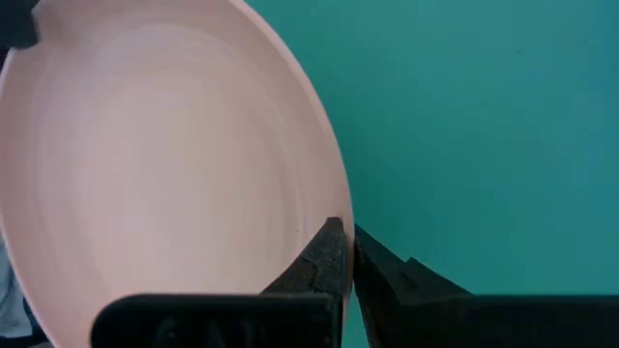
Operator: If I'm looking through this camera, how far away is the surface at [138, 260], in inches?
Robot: 6.6 inches
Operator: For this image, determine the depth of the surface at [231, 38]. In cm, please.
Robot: 12.5 centimetres
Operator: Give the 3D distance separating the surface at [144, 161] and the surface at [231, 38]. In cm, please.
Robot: 7.8 centimetres
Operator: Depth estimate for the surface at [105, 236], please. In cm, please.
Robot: 17.2 centimetres
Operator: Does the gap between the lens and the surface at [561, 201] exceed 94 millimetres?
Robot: Yep
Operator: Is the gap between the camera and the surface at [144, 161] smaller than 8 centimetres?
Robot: Nope
